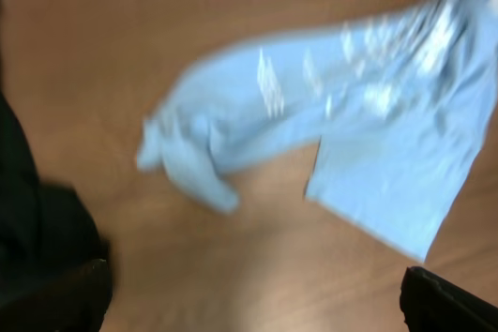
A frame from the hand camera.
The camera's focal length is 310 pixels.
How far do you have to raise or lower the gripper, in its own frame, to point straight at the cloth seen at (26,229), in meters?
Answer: 0.171 m down.
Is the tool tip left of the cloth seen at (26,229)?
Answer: No.
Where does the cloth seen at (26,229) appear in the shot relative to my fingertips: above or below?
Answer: Above.
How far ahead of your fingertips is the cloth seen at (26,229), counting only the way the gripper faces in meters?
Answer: Roughly 0.247 m.
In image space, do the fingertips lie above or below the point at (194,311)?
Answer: Above.
